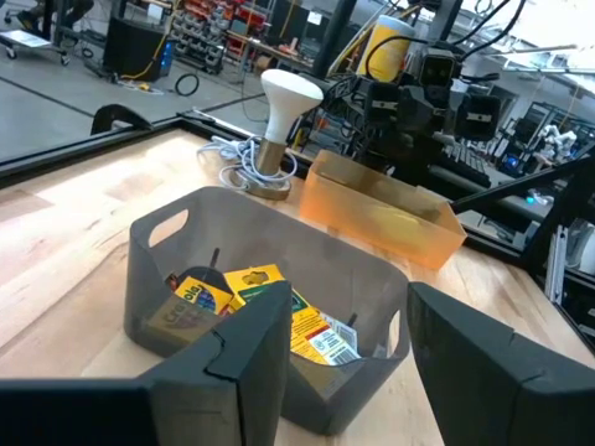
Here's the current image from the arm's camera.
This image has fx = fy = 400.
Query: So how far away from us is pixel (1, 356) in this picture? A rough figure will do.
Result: 28 centimeters.
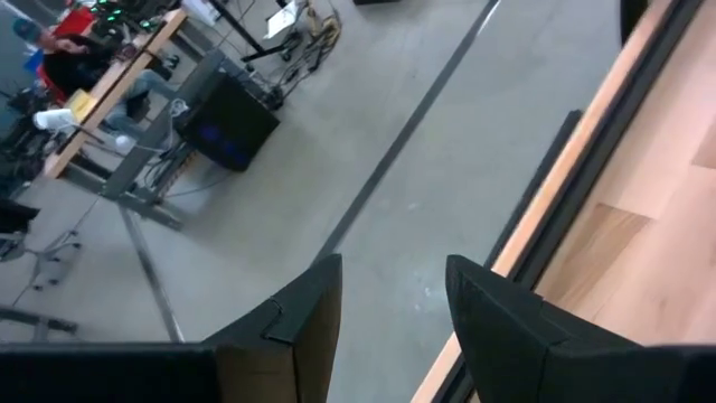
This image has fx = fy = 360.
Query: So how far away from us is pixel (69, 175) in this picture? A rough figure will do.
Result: 205 centimeters.
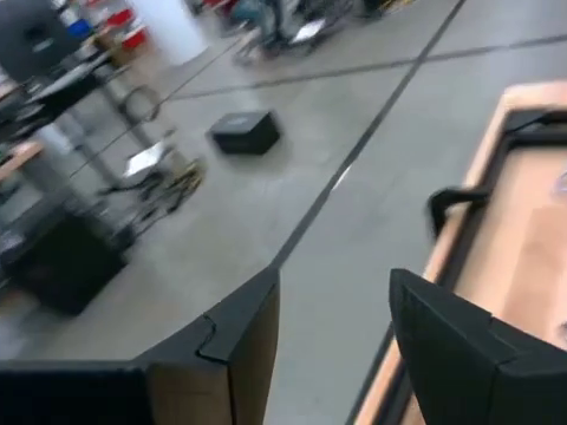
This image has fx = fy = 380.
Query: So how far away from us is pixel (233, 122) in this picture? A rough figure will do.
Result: 284 centimeters.
